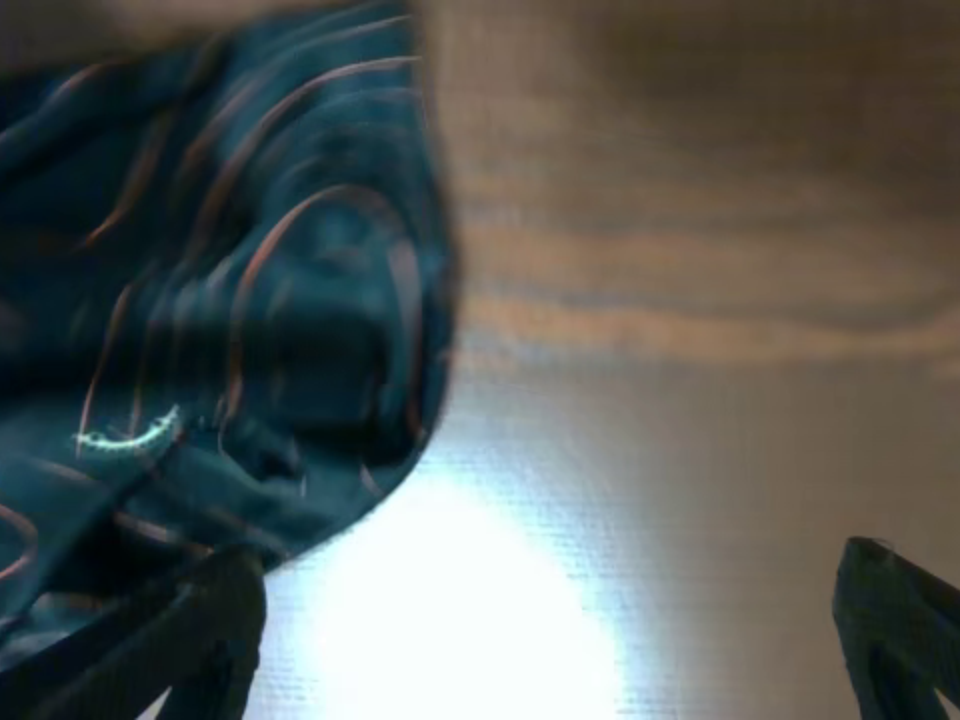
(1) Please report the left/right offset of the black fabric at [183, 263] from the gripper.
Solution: The left/right displacement of the black fabric at [183, 263] relative to the tool tip is 12.5cm left.
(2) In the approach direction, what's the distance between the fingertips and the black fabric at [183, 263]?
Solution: Looking down the gripper's axis, the fingertips are behind the black fabric at [183, 263] by 14.3cm.
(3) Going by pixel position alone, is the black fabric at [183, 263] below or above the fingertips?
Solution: The black fabric at [183, 263] appears above the fingertips in the image.
